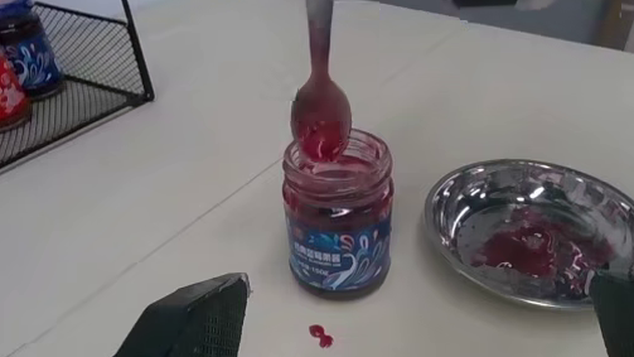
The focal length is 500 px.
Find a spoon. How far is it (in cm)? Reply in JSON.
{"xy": [322, 110], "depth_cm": 22.9}
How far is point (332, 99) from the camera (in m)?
0.23
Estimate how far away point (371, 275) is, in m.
0.27
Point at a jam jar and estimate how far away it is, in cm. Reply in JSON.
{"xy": [338, 201], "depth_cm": 23.0}
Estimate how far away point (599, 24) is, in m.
0.84
